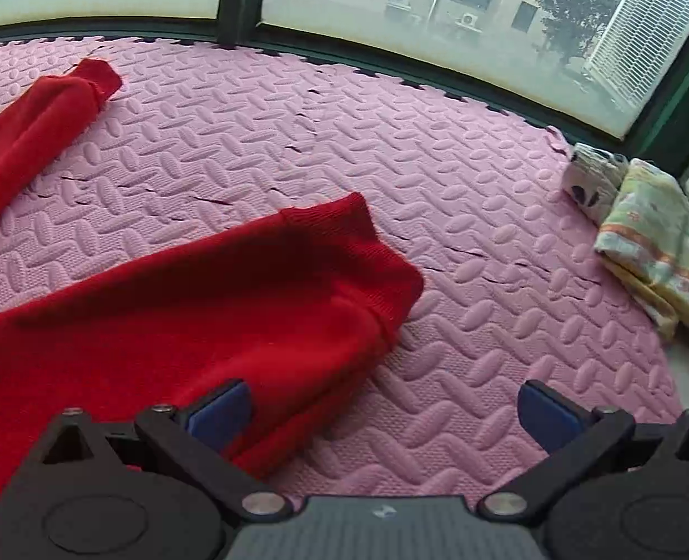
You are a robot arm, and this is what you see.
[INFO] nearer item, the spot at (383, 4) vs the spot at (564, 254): The spot at (564, 254).
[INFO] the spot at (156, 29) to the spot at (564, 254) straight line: 21.5in.
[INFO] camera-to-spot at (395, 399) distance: 7.7in.
